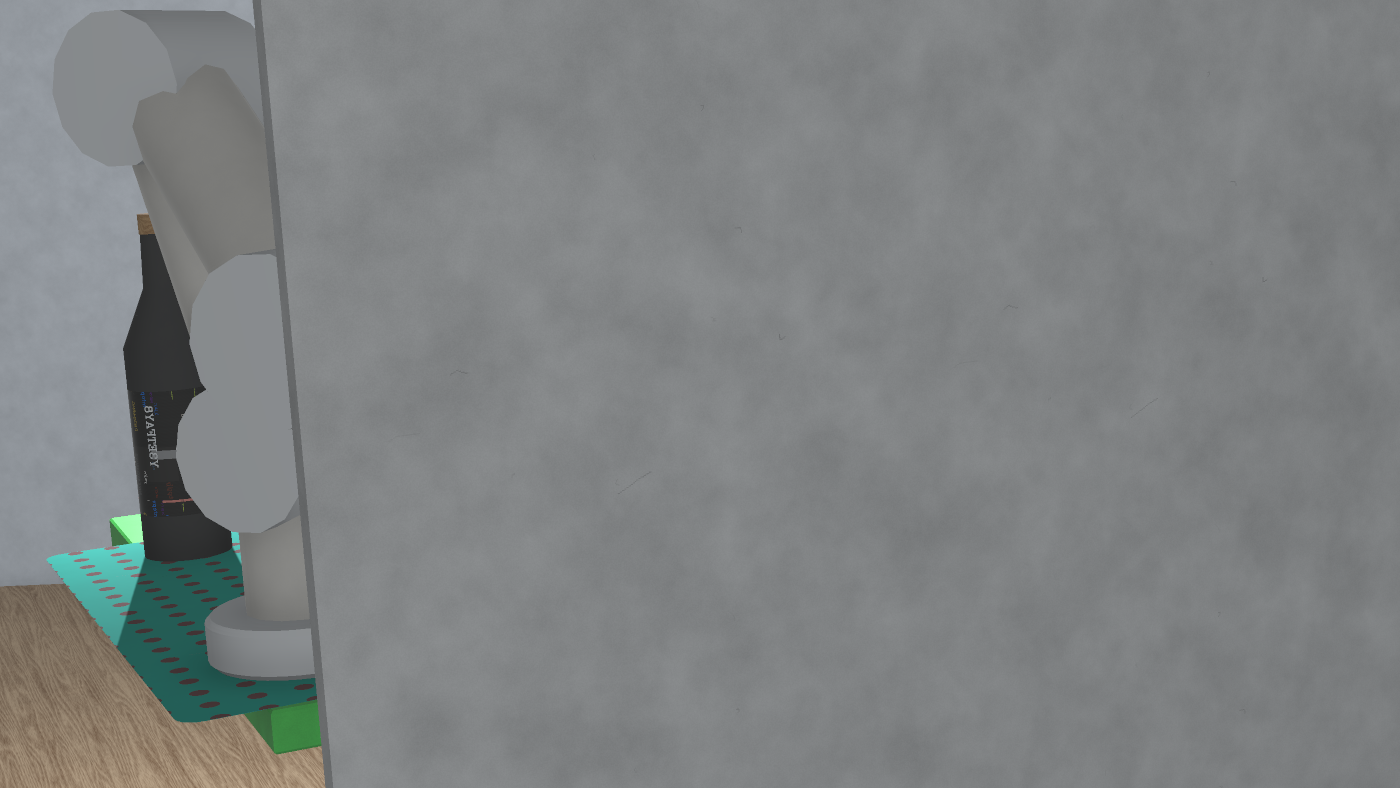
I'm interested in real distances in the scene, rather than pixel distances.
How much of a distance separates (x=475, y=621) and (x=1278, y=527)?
0.568m

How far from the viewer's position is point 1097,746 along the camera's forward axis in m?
1.304

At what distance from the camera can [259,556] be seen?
137.3cm

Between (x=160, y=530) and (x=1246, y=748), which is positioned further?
(x=160, y=530)

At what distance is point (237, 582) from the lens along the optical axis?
1.643 metres

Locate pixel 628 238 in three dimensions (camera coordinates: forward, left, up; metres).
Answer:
(1.125, 0.040, 0.088)

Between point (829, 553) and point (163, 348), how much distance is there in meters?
0.749

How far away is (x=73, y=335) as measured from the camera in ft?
14.640

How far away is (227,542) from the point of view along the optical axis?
1762mm

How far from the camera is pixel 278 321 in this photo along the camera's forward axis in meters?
1.150

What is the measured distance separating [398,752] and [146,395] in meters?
0.712

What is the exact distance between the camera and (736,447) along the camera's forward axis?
1.168m

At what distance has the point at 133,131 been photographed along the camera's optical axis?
1.334m

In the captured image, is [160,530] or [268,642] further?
[160,530]

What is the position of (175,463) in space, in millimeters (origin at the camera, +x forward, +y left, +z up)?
(1721, 454, -60)

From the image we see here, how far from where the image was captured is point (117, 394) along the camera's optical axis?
14.689 ft

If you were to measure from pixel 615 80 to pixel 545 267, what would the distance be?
11.2cm

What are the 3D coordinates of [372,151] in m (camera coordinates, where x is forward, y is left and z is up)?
(1.058, 0.174, 0.129)

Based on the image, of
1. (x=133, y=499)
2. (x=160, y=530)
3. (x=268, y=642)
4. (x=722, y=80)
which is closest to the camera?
(x=722, y=80)

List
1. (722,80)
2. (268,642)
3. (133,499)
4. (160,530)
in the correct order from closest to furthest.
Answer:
1. (722,80)
2. (268,642)
3. (160,530)
4. (133,499)

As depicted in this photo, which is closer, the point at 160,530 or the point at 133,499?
the point at 160,530

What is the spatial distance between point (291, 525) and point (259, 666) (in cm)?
9.8

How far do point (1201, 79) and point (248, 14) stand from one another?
3371 mm
